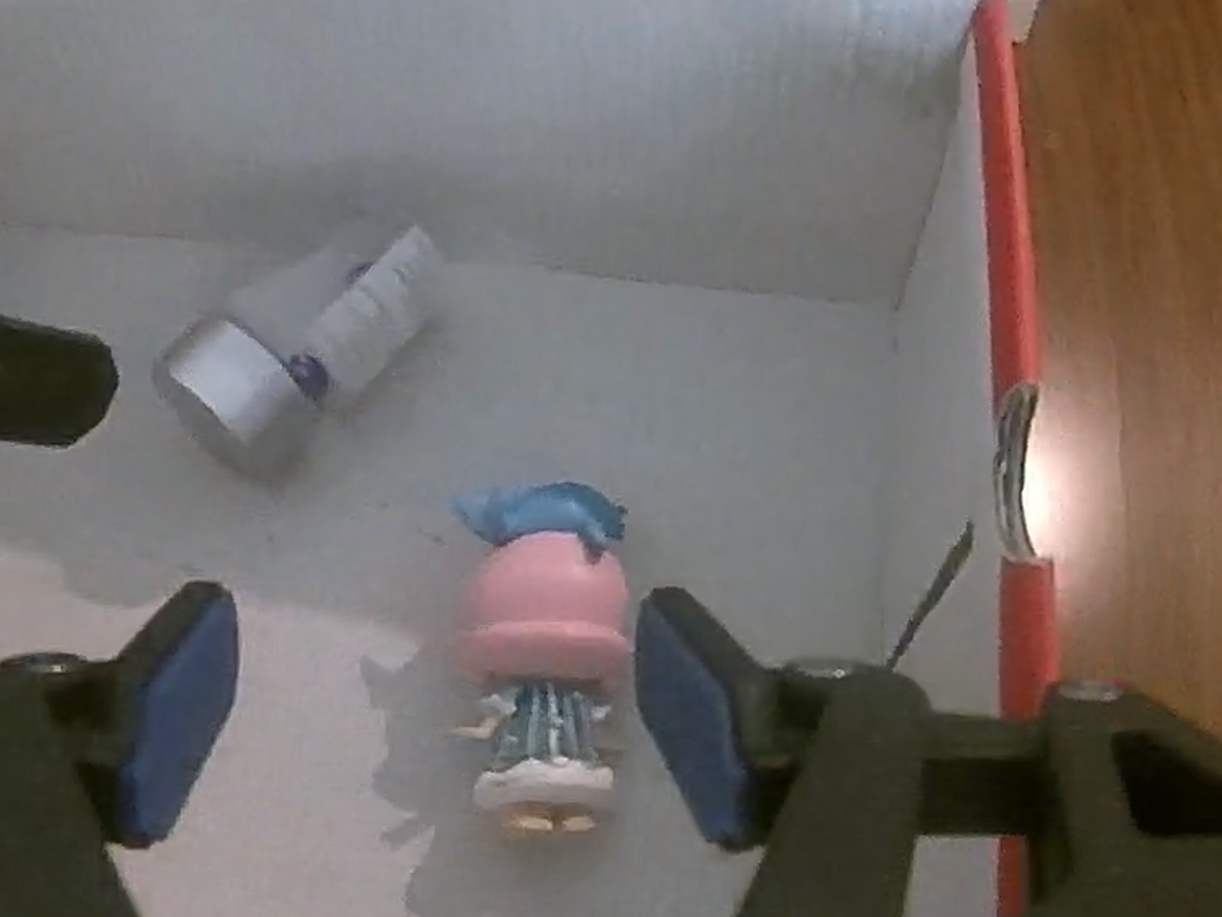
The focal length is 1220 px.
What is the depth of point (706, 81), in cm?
26.0
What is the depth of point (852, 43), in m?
0.24
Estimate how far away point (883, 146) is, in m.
0.26
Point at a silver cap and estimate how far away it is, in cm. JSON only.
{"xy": [225, 383], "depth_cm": 27.1}
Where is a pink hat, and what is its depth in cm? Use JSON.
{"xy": [545, 604], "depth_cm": 24.1}
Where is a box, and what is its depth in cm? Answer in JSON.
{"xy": [717, 176], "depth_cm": 28.2}
